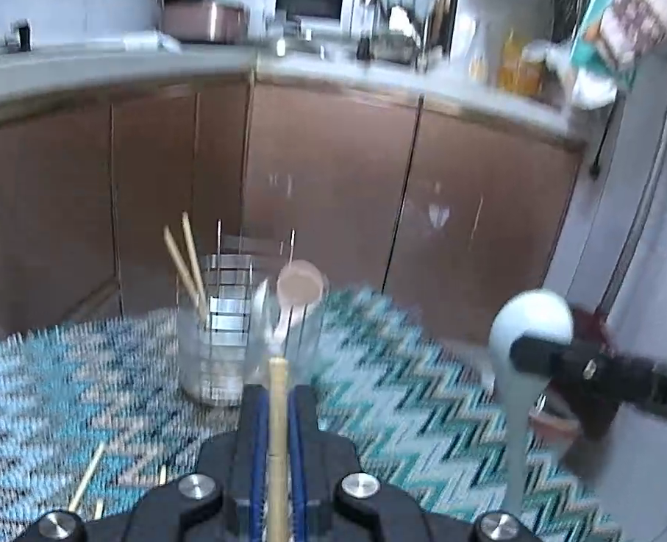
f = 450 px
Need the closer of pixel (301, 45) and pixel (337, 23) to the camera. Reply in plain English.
Pixel (301, 45) is the nearer one.
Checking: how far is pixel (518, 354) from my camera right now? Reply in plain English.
The camera is 19.7 cm from pixel (518, 354).
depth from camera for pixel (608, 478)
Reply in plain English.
It's 78.3 cm away.
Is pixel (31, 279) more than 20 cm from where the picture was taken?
Yes
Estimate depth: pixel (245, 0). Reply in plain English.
Roughly 151.1 cm.
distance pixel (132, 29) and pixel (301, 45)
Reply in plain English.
It's about 66.7 cm.
